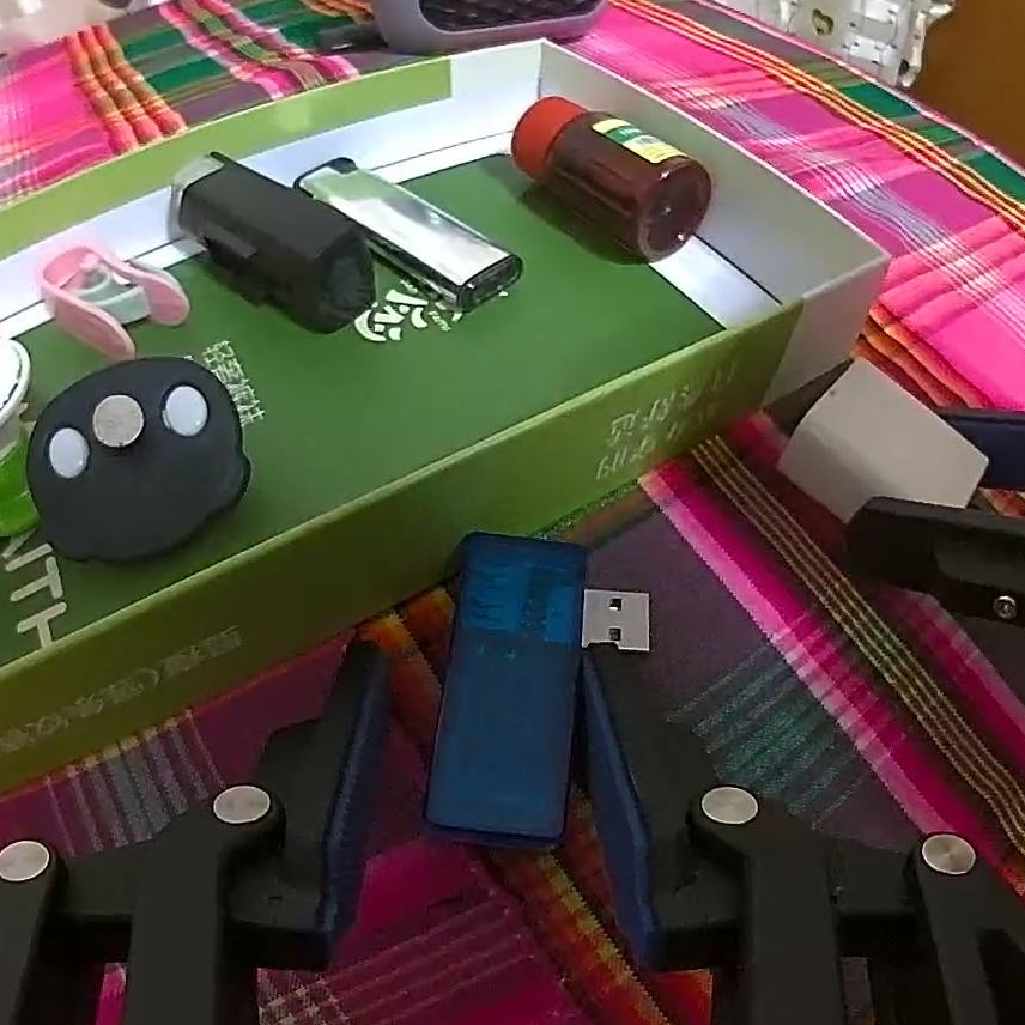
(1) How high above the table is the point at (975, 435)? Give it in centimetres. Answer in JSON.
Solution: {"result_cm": 2}
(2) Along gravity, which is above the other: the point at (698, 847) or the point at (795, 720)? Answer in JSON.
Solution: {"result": "point at (698, 847)"}
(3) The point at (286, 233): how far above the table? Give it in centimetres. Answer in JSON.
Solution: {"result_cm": 3}
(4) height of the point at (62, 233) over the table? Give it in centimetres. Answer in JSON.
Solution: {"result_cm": 2}
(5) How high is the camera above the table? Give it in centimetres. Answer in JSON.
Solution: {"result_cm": 12}
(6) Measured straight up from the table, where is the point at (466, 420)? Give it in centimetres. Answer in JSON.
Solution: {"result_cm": 0}
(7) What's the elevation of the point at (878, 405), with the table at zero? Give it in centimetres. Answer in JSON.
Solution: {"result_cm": 2}
